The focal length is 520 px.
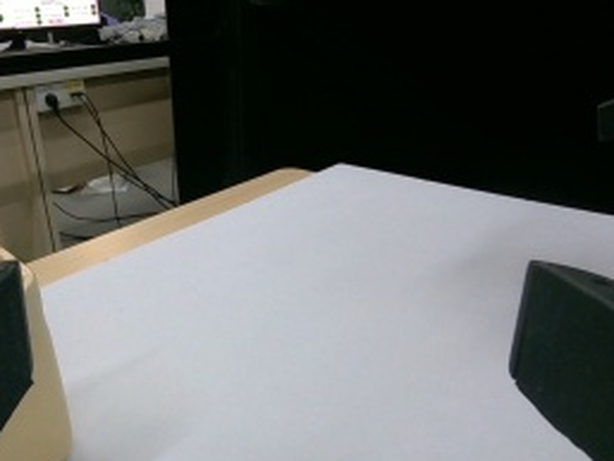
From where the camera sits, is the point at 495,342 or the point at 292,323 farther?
the point at 292,323

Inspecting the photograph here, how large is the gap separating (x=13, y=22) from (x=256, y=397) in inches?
68.68

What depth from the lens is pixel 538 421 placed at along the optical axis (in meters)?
0.276

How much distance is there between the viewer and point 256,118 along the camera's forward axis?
58.59 inches

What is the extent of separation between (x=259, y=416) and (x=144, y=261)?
10.35 inches

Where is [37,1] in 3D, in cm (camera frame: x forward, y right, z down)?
(160.7, -88.7, -75.9)

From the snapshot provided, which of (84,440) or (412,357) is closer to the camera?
(84,440)

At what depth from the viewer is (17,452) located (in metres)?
0.241

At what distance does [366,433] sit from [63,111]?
4.801 feet

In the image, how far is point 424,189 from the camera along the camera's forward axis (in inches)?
22.67

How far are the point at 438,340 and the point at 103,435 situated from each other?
8.48 inches

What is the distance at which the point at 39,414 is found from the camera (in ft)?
0.821

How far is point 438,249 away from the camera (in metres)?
0.452

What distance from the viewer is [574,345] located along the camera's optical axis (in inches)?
3.47

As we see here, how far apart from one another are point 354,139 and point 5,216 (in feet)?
3.292

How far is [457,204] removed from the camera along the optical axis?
530mm

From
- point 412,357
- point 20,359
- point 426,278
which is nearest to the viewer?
point 20,359

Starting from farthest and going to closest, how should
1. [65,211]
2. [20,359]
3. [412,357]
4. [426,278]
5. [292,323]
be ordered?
[65,211]
[426,278]
[292,323]
[412,357]
[20,359]

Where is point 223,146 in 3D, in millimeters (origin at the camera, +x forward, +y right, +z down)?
(1537, -252, -249)

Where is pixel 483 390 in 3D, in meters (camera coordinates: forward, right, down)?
(0.299, 0.095, 0.088)

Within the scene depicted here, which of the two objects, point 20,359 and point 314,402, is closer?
point 20,359

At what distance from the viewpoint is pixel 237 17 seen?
4.526 ft

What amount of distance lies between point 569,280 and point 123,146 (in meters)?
1.701
